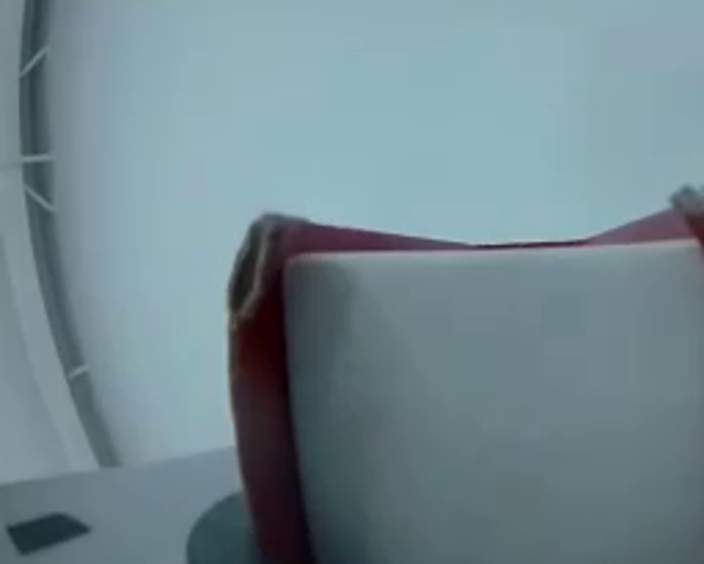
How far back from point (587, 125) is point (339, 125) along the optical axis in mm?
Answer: 205
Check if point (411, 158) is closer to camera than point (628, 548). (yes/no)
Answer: No.
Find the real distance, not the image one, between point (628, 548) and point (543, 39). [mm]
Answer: 630
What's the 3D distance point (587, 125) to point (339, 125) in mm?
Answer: 409
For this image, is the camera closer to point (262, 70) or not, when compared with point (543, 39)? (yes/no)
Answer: No.
